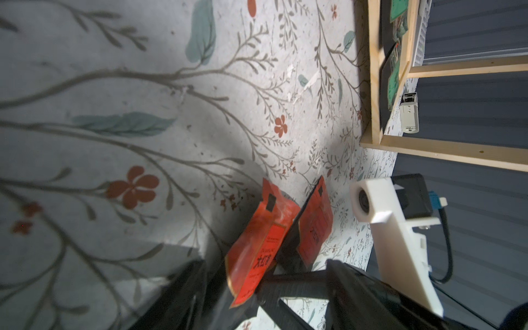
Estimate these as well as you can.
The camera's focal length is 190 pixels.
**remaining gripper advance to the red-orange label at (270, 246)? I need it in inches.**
About 0.9 in along the axis.

